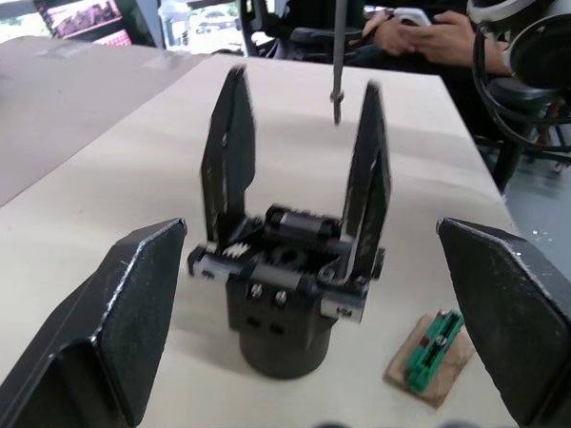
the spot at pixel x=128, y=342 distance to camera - 6.7 centimeters.
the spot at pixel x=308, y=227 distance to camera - 17.3 centimeters.
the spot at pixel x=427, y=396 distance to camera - 17.8 centimeters.
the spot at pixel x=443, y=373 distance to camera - 18.7 centimeters.
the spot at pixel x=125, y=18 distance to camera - 93.8 centimeters.
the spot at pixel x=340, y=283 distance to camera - 15.0 centimeters.
